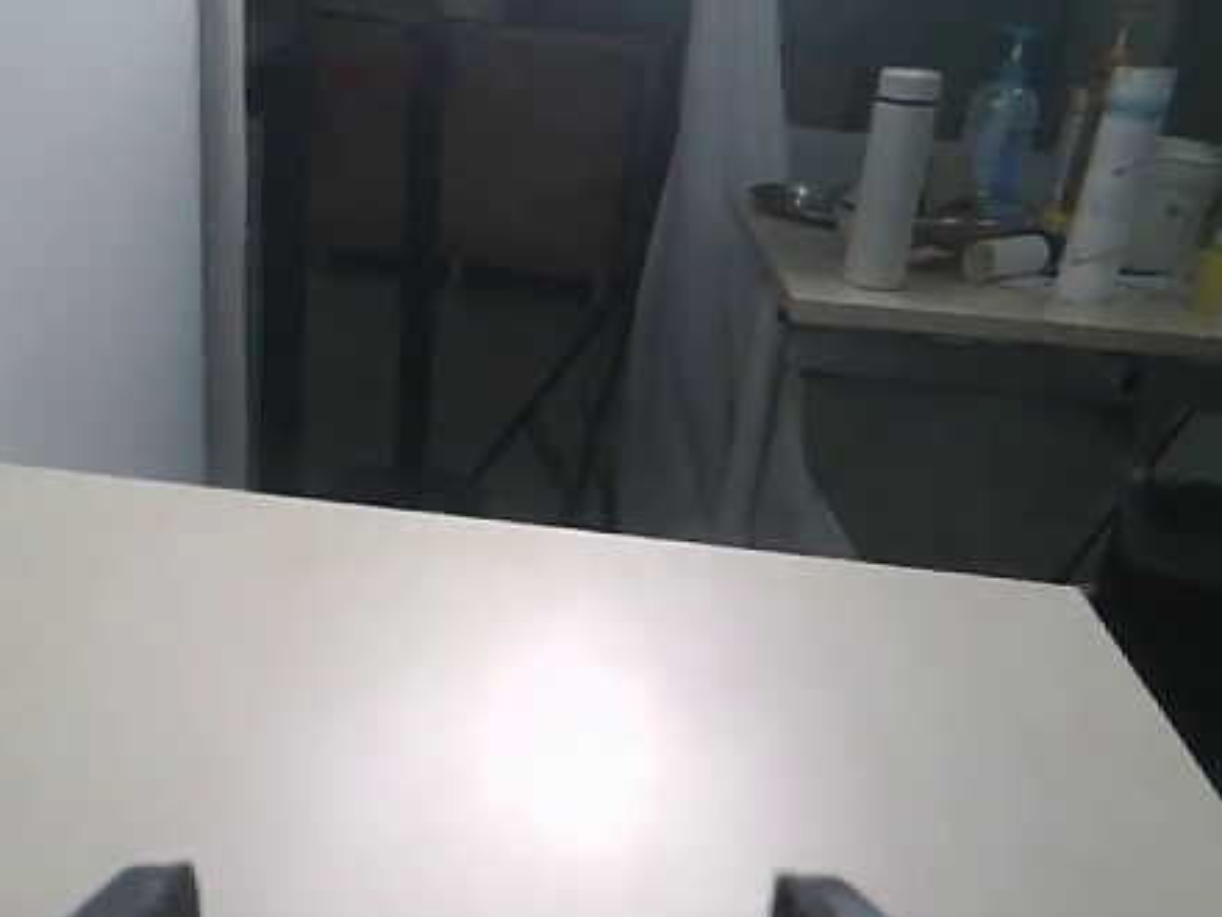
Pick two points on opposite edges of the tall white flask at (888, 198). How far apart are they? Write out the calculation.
Actual size ≈ 22.9 cm
Edges: (871, 286), (913, 71)
Size in the image = √((913 - 871)² + (286 - 71)²) = 219 px
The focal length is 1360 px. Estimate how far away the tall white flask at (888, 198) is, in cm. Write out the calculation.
Depth = focal length · actual size / size in the image = 1360 · 22.9 / 219 = 142.2 cm
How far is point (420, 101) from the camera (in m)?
2.338
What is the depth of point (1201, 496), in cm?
225.8
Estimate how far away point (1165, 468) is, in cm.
263.2
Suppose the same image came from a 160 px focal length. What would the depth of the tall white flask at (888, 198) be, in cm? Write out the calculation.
Depth = focal length · actual size / size in the image = 160 · 22.9 / 219 = 16.7 cm
